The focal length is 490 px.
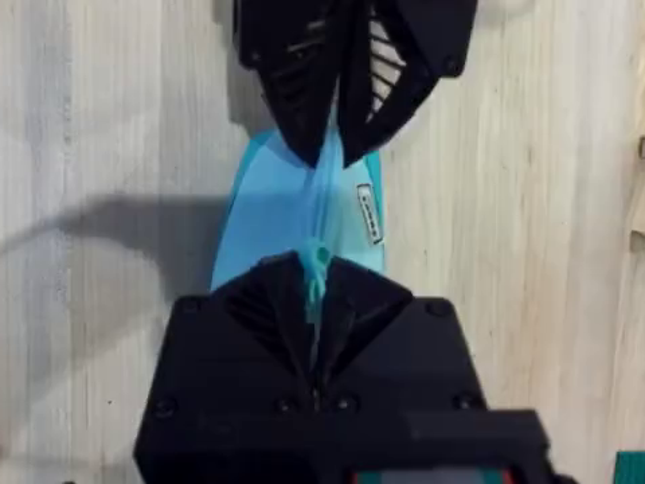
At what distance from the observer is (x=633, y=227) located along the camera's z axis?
35.9 centimetres

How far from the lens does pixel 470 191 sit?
322 millimetres

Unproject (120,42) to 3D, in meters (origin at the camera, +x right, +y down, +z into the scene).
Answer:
(-0.108, -0.107, 0.259)

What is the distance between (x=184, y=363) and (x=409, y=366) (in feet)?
0.204

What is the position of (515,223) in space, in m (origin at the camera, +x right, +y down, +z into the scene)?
(0.129, -0.012, 0.333)

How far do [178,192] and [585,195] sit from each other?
0.896 feet

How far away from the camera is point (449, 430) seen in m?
0.107

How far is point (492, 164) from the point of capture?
0.324 metres

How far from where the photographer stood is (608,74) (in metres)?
0.341

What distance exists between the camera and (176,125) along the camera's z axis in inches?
10.65

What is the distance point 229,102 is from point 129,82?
0.177 feet

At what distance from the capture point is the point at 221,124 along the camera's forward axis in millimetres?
276

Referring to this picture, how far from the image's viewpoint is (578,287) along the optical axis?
1.151ft

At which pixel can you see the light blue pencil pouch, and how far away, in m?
[278,202], 0.241 m

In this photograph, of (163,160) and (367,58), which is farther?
(163,160)

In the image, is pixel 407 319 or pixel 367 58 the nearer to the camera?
pixel 407 319

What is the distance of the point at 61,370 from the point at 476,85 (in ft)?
0.985

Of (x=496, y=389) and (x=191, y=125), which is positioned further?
(x=496, y=389)
